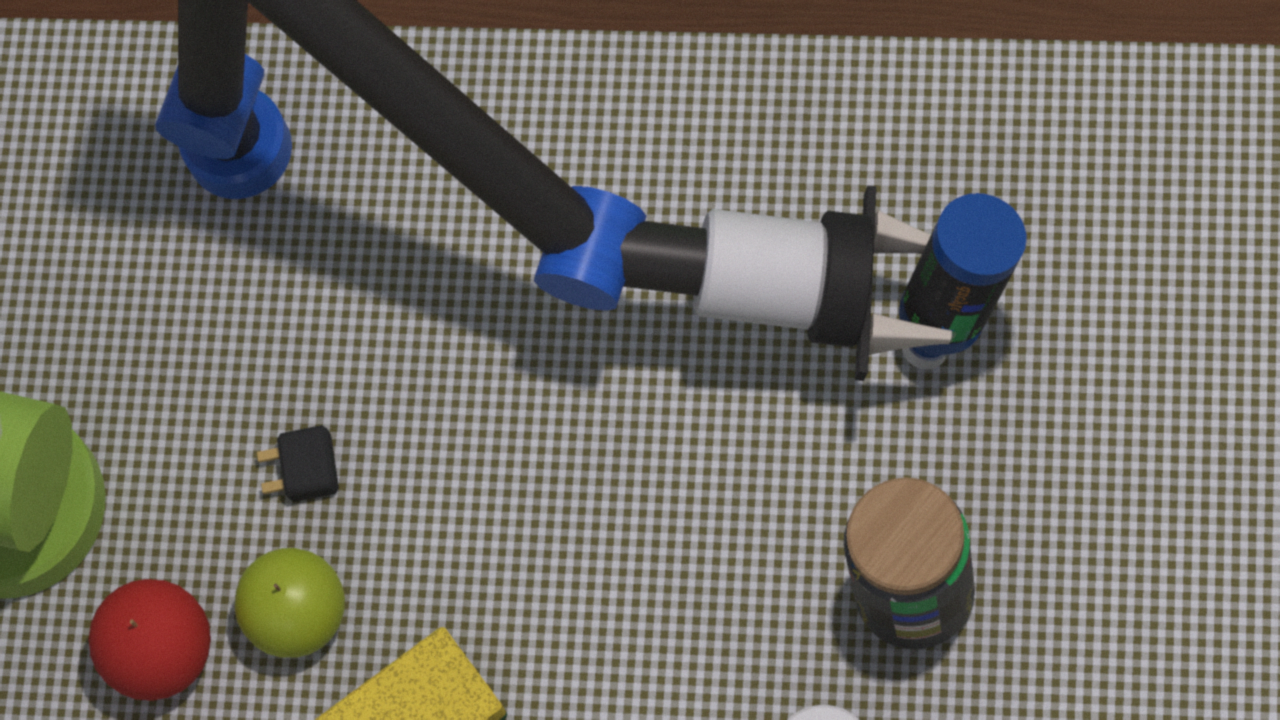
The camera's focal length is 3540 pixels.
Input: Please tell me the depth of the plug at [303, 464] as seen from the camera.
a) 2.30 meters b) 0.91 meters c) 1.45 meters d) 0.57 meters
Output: a
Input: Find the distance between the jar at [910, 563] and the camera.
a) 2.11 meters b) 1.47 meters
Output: a
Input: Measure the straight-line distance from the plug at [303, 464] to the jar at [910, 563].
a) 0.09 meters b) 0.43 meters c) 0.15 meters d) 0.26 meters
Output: b
